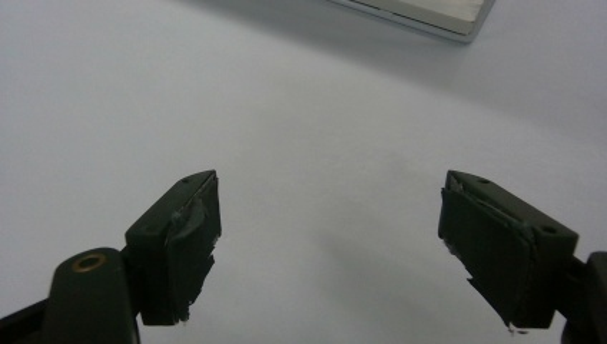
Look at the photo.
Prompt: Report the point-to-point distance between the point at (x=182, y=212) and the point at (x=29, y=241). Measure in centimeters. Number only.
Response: 14.6

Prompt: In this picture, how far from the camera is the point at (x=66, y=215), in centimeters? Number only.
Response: 16.7

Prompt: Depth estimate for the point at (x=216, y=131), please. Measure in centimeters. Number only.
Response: 18.5

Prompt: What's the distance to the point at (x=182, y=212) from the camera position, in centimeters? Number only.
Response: 7.5

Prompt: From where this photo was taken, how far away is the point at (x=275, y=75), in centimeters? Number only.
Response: 20.0

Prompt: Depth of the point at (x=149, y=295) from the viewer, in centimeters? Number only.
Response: 6.8

